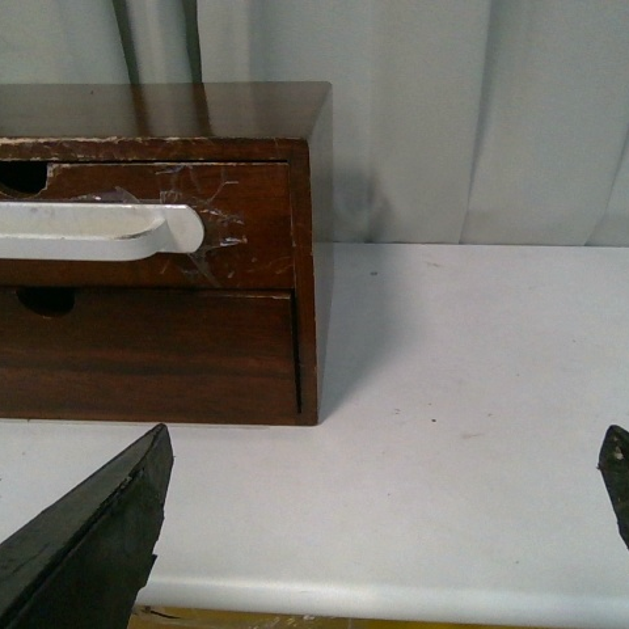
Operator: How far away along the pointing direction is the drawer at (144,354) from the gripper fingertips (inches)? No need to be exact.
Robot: 9 inches
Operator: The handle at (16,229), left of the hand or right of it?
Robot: Left
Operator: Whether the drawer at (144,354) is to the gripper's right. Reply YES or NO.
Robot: NO
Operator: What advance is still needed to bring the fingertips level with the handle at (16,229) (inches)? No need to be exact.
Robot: 8 inches
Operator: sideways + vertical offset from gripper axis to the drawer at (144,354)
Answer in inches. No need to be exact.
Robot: Left 5 inches; down 5 inches
